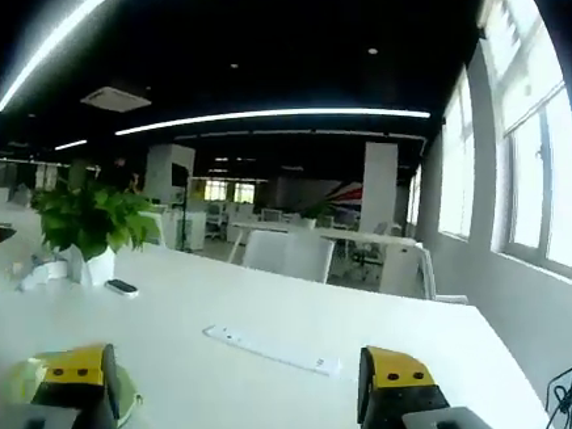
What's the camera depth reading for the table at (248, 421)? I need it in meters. 0.30
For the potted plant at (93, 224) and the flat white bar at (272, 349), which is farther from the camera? potted plant
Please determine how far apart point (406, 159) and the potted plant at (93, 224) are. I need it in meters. 6.06
